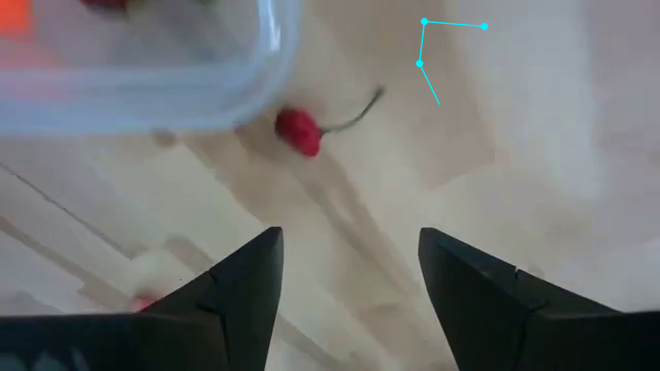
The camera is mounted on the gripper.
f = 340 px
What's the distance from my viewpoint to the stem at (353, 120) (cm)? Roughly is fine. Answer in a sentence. The stem at (353, 120) has a depth from the camera of 16 centimeters.
